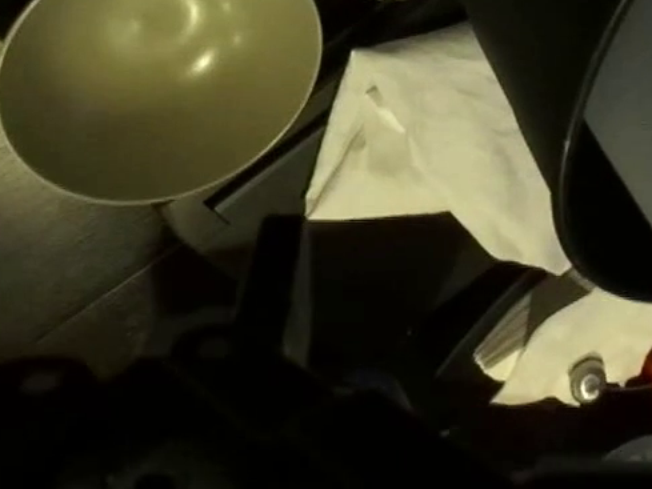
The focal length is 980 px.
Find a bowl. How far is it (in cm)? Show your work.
Location: (156, 68)
Edges: (3, 130), (314, 6)
Apparent span = √((314 − 3)² + (130 − 6)²) = 335 px
True span ≈ 16.6 cm
Depth = focal length × true span ÷ apparent span = 980 × 16.6 ÷ 335 = 48.6 cm
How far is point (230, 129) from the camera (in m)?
0.560
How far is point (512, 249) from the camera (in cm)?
67.8
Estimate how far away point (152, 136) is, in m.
0.549
